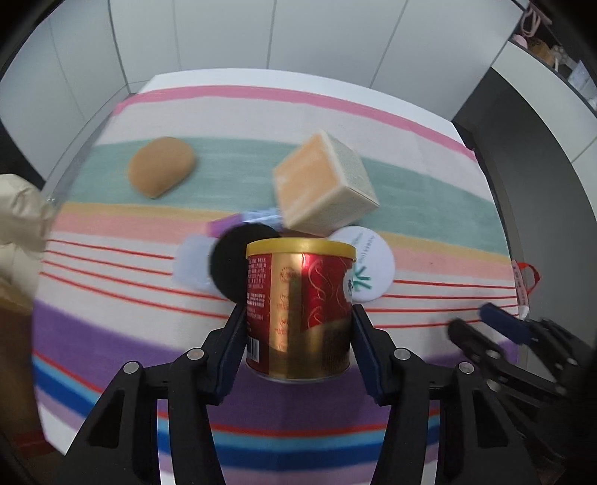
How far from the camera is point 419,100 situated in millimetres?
763

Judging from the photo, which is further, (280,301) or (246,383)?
(246,383)

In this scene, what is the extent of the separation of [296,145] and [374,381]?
20.7cm

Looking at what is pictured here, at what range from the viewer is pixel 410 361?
6.8 centimetres

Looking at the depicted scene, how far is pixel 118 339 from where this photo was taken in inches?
4.83

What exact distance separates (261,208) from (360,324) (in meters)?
0.120

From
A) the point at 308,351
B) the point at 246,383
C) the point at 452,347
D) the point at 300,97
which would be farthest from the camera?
the point at 300,97

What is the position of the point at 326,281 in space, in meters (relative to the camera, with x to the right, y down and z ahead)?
(0.012, 0.012, 0.094)

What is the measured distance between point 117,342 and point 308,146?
197 mm

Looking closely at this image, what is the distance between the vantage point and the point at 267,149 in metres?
0.202

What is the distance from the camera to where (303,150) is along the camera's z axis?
5.51 inches

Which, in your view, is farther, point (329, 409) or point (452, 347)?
point (452, 347)

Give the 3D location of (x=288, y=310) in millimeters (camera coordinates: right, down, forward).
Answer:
(-3, 24, 92)

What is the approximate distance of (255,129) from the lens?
0.210 meters

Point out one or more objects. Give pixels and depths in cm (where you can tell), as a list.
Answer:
- cream padded sleeve (22, 216)
- gold lid (301, 248): 9.4 cm
- brown oval sponge (161, 166): 16.5 cm
- black round disc (231, 257): 12.8 cm
- cream box (325, 187): 12.4 cm

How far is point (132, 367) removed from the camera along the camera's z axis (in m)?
0.059

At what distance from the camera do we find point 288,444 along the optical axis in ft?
0.386

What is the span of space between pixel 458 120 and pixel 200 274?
1932mm
